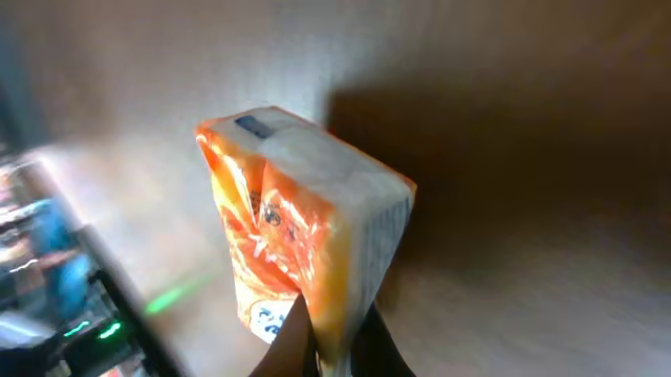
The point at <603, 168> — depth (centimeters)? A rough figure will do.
6 centimeters
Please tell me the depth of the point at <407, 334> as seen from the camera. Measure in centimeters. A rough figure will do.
11 centimeters
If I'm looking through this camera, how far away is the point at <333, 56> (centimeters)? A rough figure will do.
9 centimeters
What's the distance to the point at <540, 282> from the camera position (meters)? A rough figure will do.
0.07 meters
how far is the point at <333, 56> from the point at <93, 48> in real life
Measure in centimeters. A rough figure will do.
19 centimeters
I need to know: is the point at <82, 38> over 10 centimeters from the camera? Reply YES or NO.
YES
